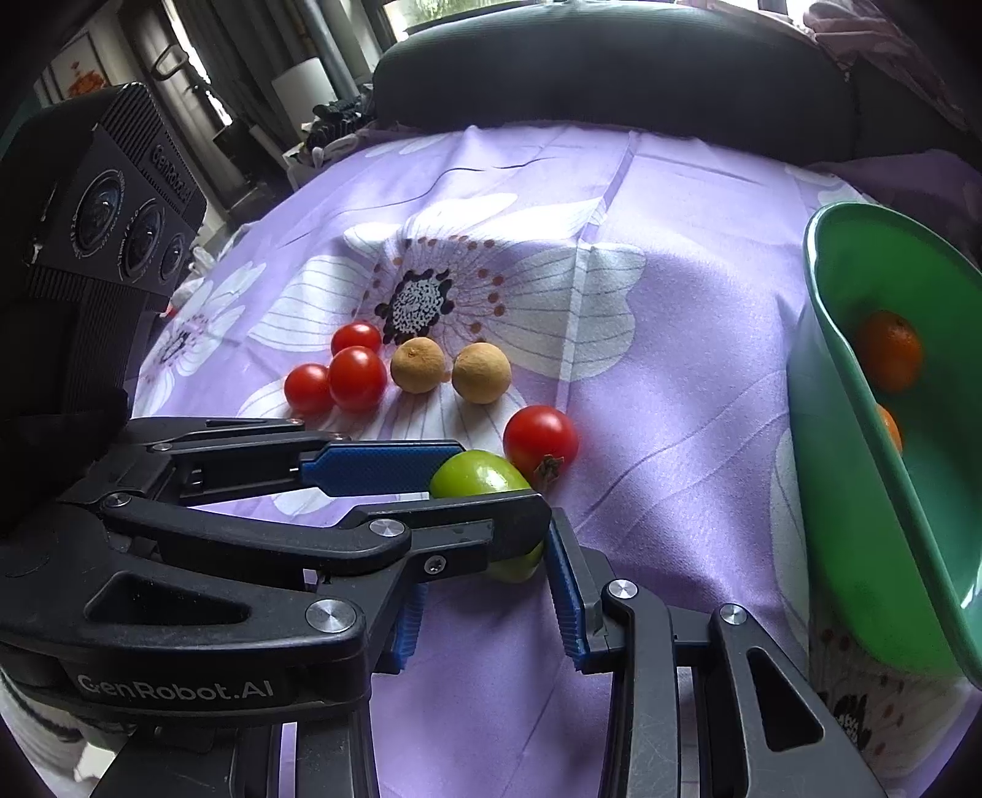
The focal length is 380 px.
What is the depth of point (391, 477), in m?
0.123
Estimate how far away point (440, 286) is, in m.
0.194
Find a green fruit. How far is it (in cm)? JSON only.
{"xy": [475, 472], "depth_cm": 11.6}
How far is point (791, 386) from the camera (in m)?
0.098
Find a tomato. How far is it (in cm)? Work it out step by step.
Pixel: (359, 375)
Opposite edges: (358, 345), (358, 412)
Apparent size = 412 - 345 = 67 px
Physical size: about 3.1 cm
Distance from the camera = focal length * physical size / apparent size = 380 * 3.1 / 67 = 17.6 cm
